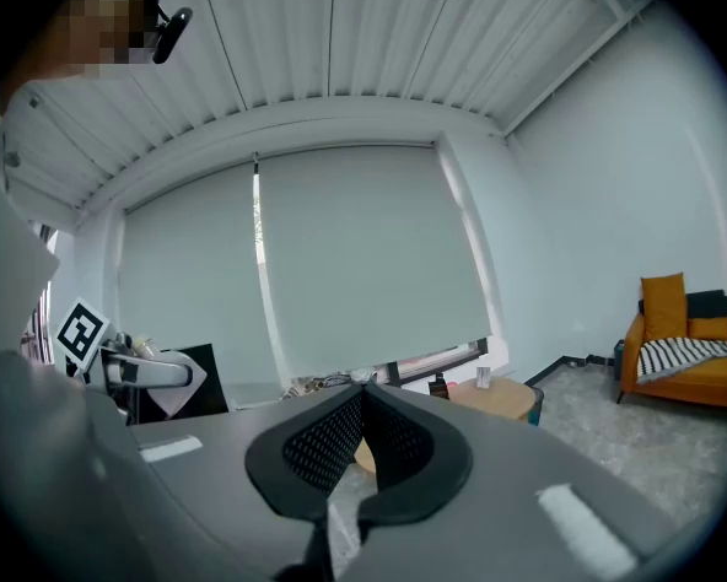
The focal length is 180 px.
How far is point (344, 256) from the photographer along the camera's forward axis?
4.503ft

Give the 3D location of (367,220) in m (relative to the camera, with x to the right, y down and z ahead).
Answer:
(0.034, -0.561, 1.420)

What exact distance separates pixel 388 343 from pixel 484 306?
0.91m

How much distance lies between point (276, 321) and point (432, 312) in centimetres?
118.5

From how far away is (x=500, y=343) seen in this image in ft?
4.39

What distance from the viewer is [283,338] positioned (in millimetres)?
1273

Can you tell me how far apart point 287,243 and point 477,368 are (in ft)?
5.13

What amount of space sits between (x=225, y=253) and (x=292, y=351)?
0.93 meters

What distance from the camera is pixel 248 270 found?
126.4cm

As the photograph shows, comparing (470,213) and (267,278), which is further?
(470,213)

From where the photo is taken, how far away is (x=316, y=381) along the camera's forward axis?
3.827 ft

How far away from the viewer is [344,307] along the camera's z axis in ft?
4.40

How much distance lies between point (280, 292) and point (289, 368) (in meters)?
0.57

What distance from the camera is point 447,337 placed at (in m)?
1.39

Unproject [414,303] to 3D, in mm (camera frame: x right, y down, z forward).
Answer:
(391, 99, 1392)

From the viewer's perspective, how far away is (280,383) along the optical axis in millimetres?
1212

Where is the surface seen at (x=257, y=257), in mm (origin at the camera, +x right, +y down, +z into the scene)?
(-803, -257, 1285)

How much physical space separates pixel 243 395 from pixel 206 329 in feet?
1.90

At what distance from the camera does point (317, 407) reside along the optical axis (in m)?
0.08
